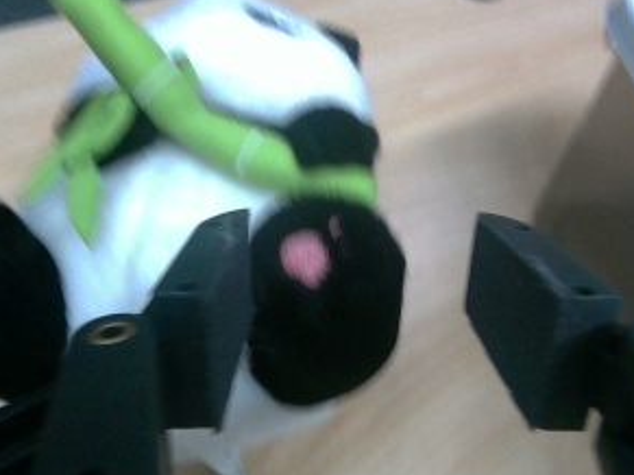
How far off is the spot at pixel (510,107) from whoever took this picture? Reply in plain English.
That's 34.0 centimetres.
please estimate depth for the spot at pixel (465,338)
Reply in plain English.
Somewhere near 24.0 centimetres.
At what distance from the camera does the spot at pixel (552,205) appear? Reply in plain English.
Somewhere near 27.4 centimetres.
The spot at pixel (600,336) and the spot at pixel (275,275): which one is nearer to the camera? Reply in plain English.
That's the spot at pixel (600,336).
